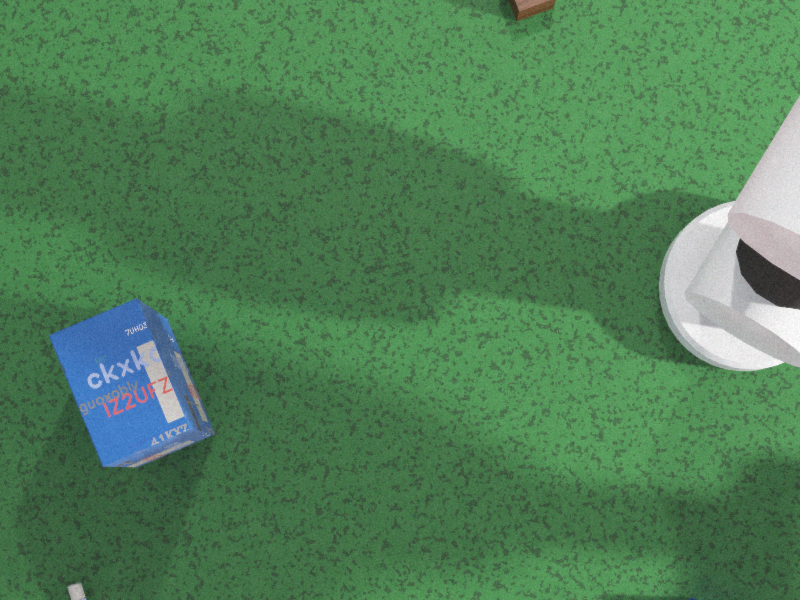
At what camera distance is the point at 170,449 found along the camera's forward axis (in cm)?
133.7

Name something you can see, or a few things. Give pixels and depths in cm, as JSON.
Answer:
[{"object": "box", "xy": [131, 385], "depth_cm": 121.7}]

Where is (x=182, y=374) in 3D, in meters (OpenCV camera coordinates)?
(-0.160, 0.055, 1.320)

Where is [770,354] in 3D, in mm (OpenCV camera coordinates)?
(261, 38, 1266)

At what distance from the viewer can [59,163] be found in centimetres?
140.3

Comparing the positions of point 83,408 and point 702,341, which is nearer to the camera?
point 83,408

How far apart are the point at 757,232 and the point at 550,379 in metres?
0.45

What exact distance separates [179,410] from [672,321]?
0.39 metres

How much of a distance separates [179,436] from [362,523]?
0.20 meters

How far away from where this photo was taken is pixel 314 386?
4.552ft

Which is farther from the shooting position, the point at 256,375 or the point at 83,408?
the point at 256,375

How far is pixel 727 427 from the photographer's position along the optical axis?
4.547 feet

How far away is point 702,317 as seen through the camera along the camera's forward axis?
4.459 ft

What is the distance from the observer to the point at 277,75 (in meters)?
1.41

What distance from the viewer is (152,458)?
4.433 ft

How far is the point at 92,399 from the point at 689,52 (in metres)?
0.55

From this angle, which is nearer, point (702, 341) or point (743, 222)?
point (743, 222)

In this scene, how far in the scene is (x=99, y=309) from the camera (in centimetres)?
139.2
